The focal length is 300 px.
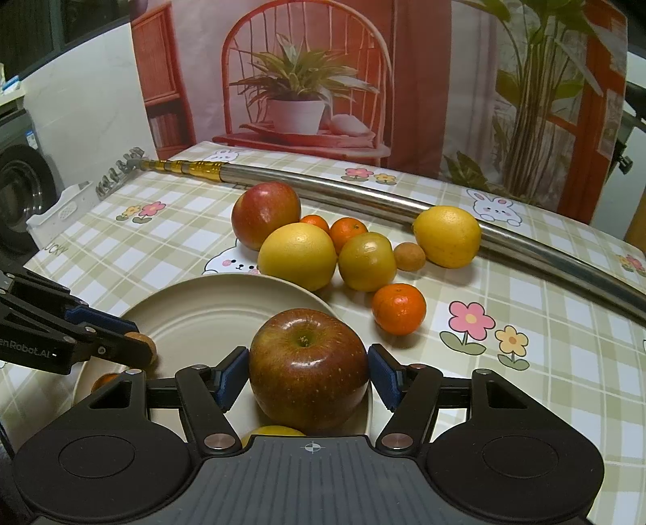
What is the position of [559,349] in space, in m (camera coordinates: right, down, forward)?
(0.204, 0.055, 0.179)

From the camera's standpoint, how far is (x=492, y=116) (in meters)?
0.434

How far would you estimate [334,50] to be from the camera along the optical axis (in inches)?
18.47

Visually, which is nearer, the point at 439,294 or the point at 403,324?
the point at 403,324

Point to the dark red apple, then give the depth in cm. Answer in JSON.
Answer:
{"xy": [309, 364], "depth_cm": 11.8}

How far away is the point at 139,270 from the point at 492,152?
62.9cm

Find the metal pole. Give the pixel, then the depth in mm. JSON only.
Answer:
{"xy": [323, 184], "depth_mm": 331}

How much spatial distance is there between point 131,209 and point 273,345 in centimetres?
38.6

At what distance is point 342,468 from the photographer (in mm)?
48

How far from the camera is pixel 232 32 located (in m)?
0.494

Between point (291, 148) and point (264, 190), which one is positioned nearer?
point (264, 190)

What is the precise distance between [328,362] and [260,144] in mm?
702

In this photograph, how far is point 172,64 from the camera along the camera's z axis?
58.6 cm

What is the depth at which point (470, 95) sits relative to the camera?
42.8 cm

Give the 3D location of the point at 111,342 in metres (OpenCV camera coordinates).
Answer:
(-0.119, 0.036, 0.150)

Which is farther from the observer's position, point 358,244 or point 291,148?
point 291,148

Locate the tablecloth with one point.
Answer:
[525,384]

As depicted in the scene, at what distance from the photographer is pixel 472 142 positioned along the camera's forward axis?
49.1 cm

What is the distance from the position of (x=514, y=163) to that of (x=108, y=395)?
2.210ft

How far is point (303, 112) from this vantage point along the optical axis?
597mm
